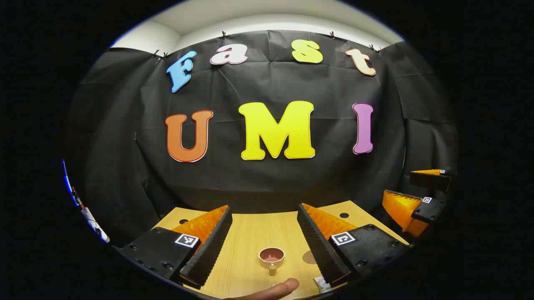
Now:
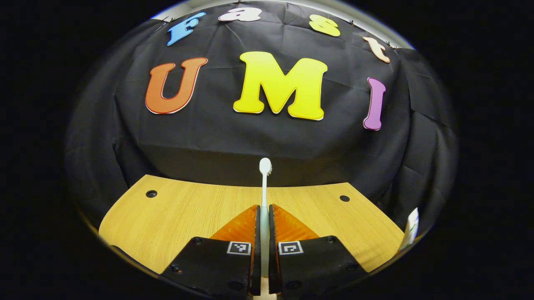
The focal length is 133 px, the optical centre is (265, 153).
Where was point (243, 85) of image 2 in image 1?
[245, 138]
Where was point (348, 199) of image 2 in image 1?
[347, 215]
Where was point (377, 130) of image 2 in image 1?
[369, 151]
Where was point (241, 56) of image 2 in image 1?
[239, 109]
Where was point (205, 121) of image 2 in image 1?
[221, 168]
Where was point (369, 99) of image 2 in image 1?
[357, 126]
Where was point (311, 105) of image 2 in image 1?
[303, 146]
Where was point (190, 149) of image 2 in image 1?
[212, 189]
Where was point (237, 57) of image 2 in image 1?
[236, 109]
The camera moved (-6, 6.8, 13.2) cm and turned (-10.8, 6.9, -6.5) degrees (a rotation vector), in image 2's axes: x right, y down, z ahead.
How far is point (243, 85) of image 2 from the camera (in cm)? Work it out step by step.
Same point in image 1: (245, 138)
Lens distortion: too large to triangulate
Depth ≈ 40.1 cm
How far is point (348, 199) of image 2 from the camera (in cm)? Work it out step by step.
Same point in image 1: (347, 215)
Lens distortion: too large to triangulate
Depth ≈ 45.0 cm
